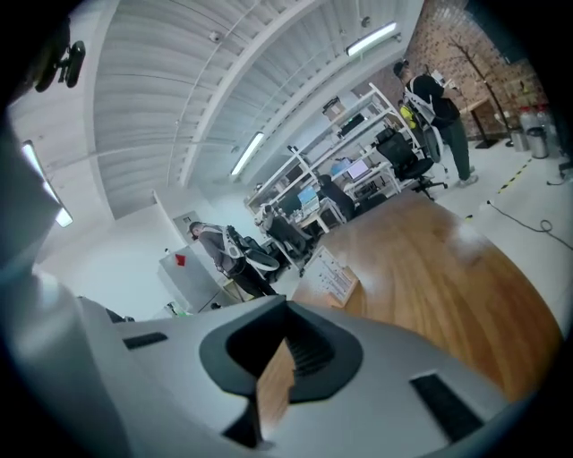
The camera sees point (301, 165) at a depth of 265 cm.
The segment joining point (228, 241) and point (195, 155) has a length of 165 cm.
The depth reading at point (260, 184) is 335 cm.
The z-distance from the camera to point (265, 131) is 275 cm.
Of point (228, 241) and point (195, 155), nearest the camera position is point (228, 241).
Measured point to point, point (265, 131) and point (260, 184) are 131 cm apart.
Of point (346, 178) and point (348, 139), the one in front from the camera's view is point (348, 139).
